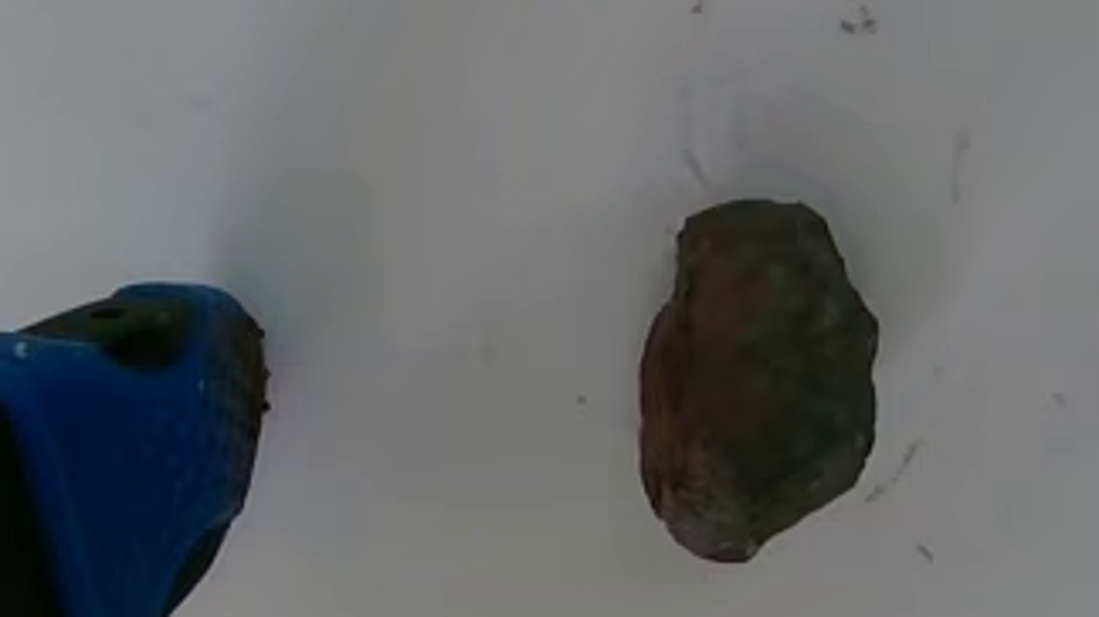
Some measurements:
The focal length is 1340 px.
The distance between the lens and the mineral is 4 in.
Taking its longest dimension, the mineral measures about 1 in.
